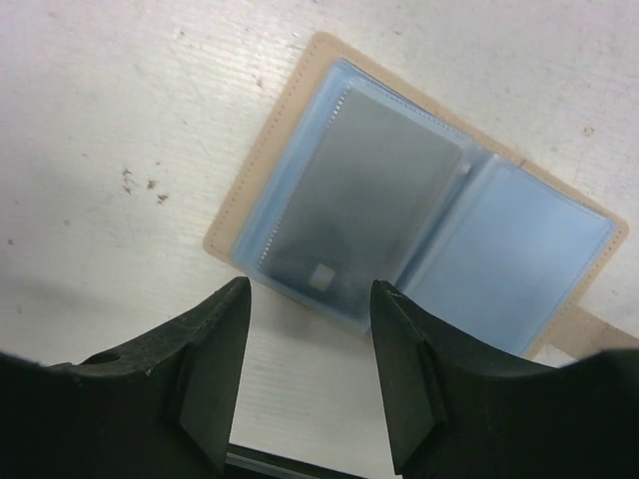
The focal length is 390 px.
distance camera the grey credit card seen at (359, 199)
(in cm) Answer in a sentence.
The grey credit card seen at (359, 199) has a depth from the camera of 16.6 cm.
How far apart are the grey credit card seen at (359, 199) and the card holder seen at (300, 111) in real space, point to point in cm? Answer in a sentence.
The direct distance between the grey credit card seen at (359, 199) and the card holder seen at (300, 111) works out to 4.5 cm.
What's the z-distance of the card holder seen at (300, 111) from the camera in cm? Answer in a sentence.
The range from the camera to the card holder seen at (300, 111) is 16.5 cm.
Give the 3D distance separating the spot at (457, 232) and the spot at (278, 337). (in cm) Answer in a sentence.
The segment joining the spot at (457, 232) and the spot at (278, 337) has a length of 9.5 cm.
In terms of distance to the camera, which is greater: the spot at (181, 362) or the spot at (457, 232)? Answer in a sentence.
Of the two, the spot at (181, 362) and the spot at (457, 232), the farther is the spot at (457, 232).
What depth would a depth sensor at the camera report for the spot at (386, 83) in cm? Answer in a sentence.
The distance from the camera to the spot at (386, 83) is 16.3 cm.
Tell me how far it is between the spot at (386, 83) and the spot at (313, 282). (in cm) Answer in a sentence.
The segment joining the spot at (386, 83) and the spot at (313, 282) has a length of 9.0 cm.
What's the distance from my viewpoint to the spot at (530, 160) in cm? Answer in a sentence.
The spot at (530, 160) sits 16.8 cm from the camera.
